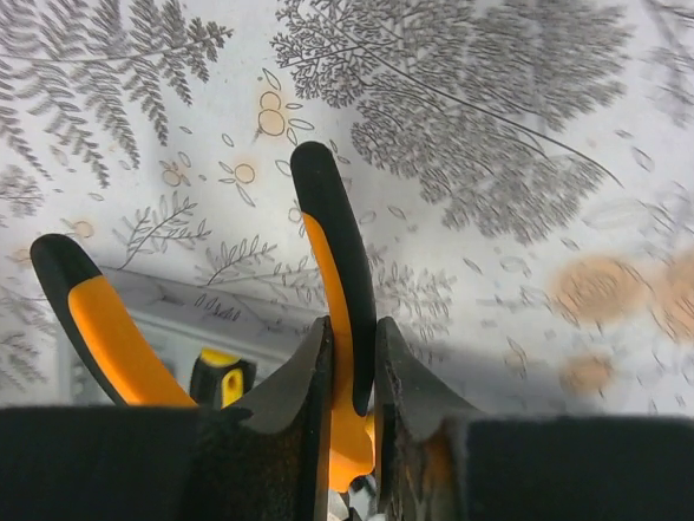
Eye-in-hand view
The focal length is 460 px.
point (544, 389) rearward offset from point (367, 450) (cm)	5.4
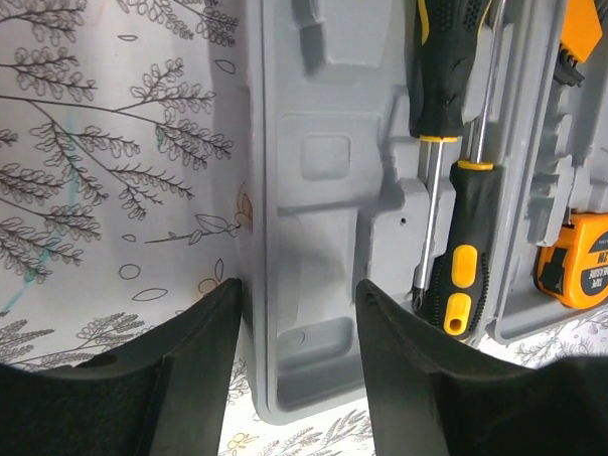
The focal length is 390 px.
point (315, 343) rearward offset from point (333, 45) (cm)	4.2
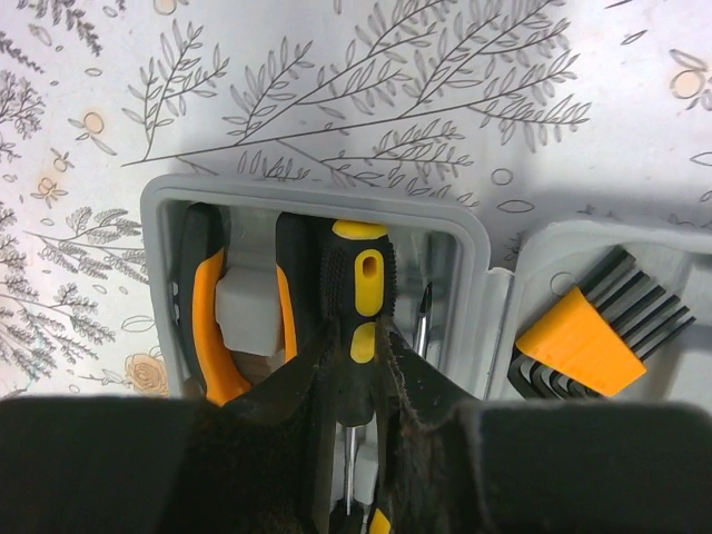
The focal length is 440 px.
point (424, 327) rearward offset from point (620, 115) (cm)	3.6
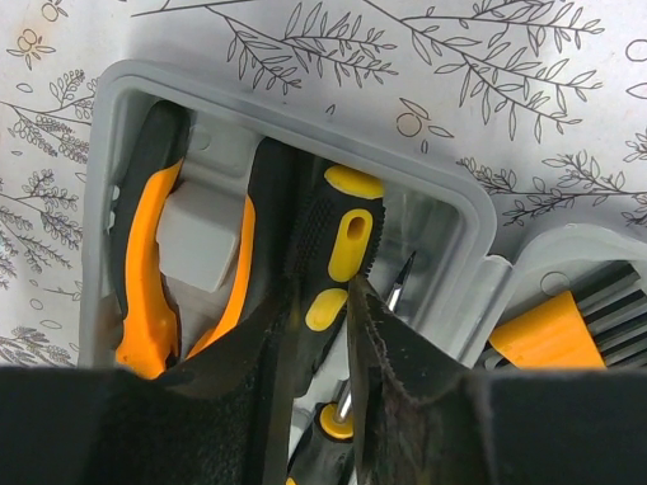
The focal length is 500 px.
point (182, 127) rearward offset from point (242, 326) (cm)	5.0
